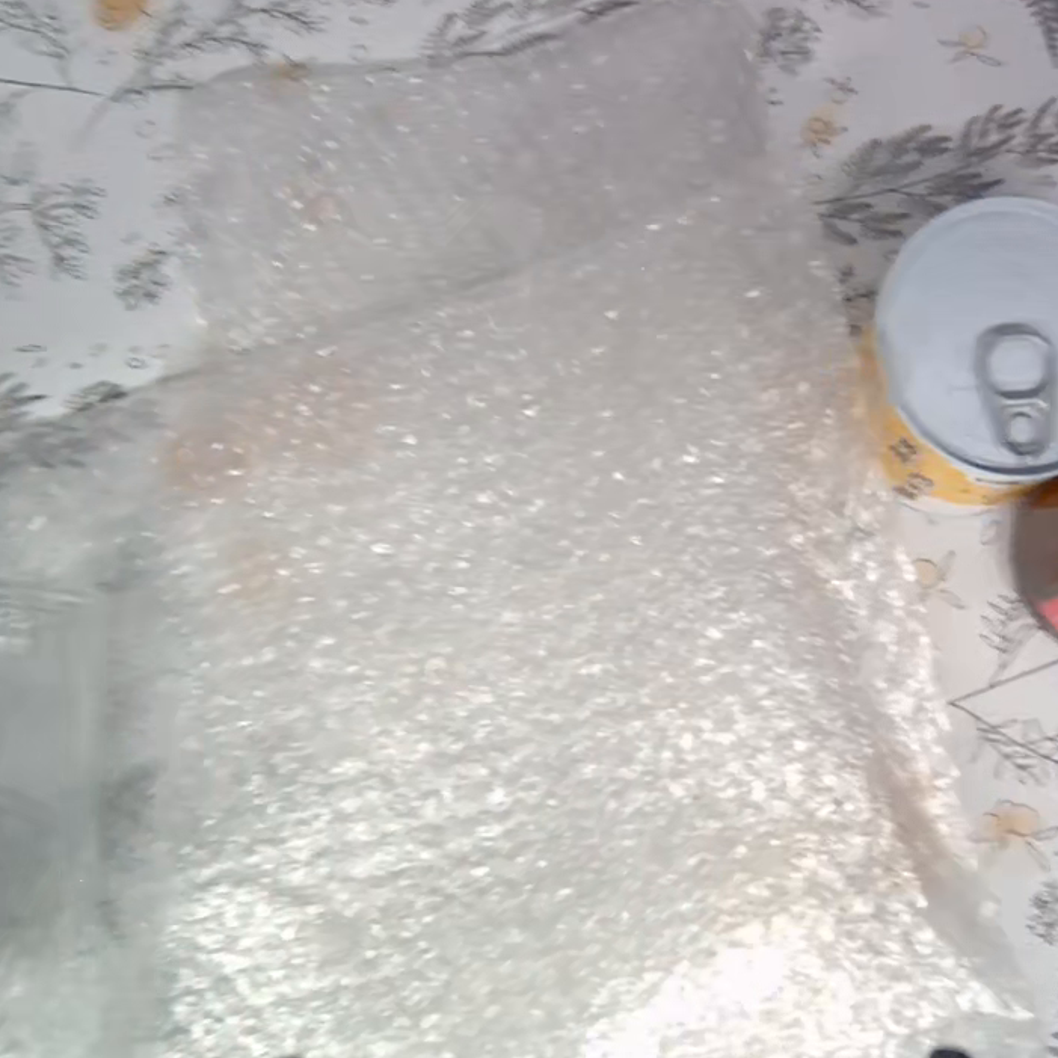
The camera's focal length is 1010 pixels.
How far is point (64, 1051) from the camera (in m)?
0.313
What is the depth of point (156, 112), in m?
0.364
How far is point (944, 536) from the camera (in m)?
0.332
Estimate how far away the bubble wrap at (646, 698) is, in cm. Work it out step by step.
True size ≈ 24.5 cm
Opposite edges: (158, 798), (920, 643)
Size in the image = √((920 − 158)² + (798 − 643)²) = 778 px
Distance from the camera = focal length × true size / size in the image = 1010 × 24.5 / 778 = 31.8 cm
